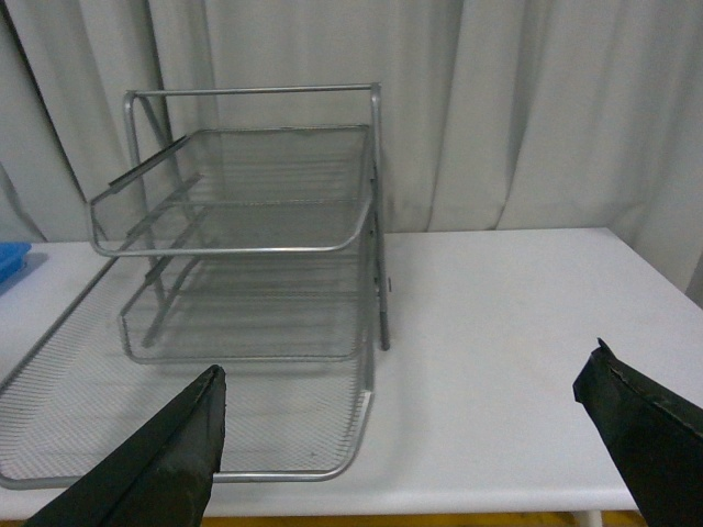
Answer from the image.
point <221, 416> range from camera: 96 mm
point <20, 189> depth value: 676 mm
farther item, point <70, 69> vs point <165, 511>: point <70, 69>
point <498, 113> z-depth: 606 mm
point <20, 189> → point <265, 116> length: 410 mm
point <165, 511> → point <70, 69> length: 688 mm
